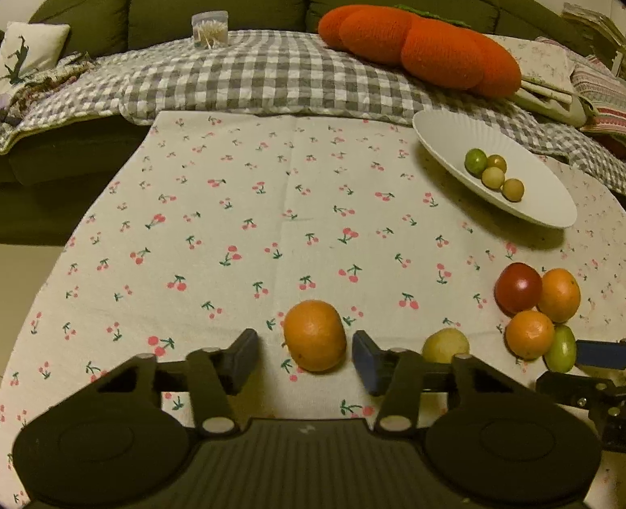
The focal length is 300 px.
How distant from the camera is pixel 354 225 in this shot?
23.2 centimetres

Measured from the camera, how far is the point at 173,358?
148 mm

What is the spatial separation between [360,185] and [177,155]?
19.4 centimetres

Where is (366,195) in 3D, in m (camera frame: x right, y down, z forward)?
(0.047, -0.052, 0.261)

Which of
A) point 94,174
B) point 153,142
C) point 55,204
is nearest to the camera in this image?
point 153,142

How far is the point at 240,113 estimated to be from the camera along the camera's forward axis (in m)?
0.35

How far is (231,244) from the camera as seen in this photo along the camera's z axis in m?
0.21

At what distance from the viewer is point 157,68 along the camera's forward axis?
1.122 feet

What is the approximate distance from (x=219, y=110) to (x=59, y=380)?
0.35 metres

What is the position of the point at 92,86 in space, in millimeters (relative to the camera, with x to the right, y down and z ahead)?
(-373, -292, 349)

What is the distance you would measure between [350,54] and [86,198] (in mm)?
537

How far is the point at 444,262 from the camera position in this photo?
21.3cm

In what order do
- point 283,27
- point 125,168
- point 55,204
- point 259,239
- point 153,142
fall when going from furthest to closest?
point 283,27, point 55,204, point 153,142, point 125,168, point 259,239

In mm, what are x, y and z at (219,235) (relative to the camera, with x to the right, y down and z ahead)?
(-68, -14, 213)

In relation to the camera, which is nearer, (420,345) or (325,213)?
(420,345)

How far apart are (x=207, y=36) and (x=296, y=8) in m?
0.40

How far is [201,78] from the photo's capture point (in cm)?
33.6

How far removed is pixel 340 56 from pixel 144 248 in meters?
0.40

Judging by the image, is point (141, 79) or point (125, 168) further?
point (141, 79)

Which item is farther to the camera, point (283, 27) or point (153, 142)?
point (283, 27)

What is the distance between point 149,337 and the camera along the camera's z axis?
0.507 feet

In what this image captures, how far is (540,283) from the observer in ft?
0.56

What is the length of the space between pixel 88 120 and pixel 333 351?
0.48 meters
